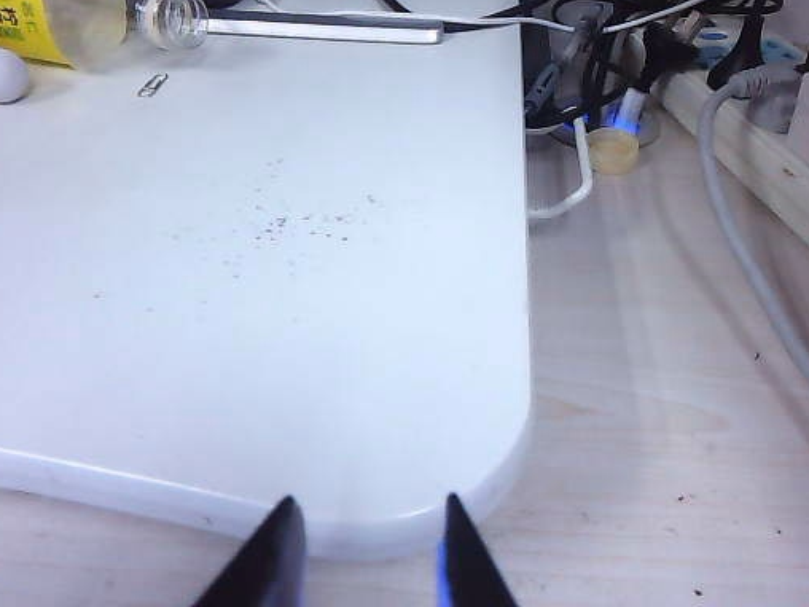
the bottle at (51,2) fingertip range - 36.9 cm.
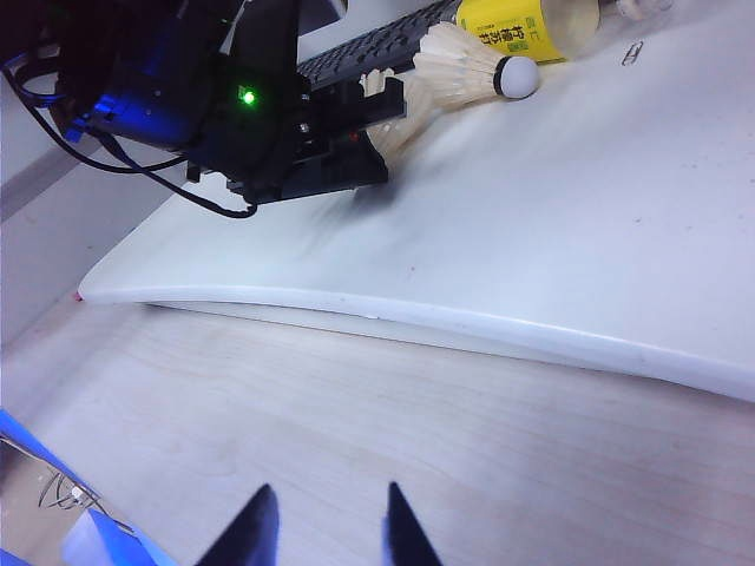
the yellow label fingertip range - 37.3 cm.
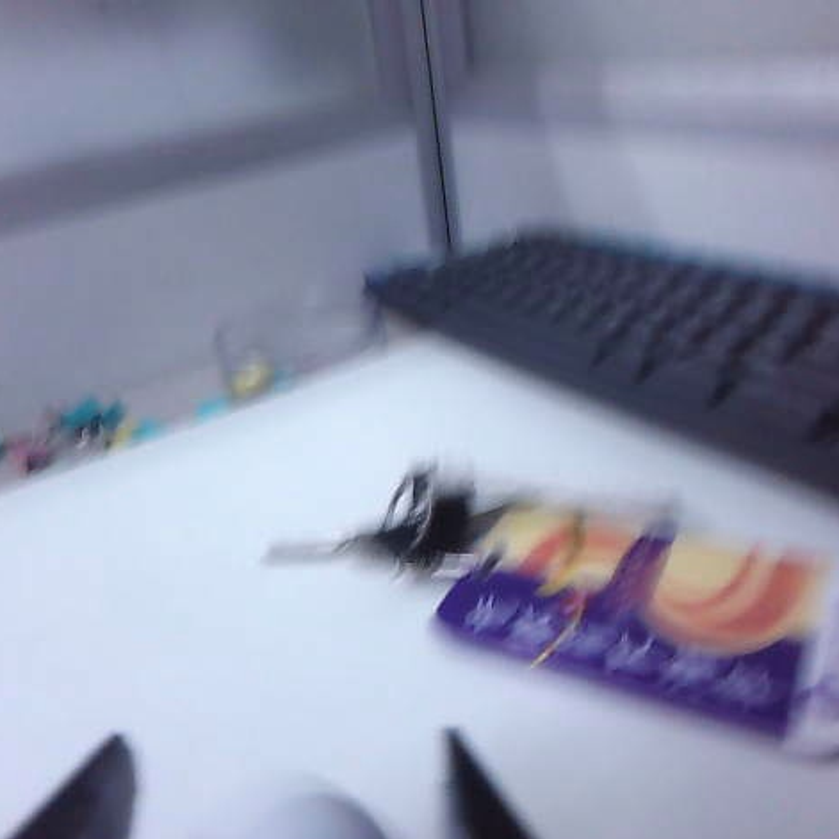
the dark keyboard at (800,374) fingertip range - 26.6 cm.
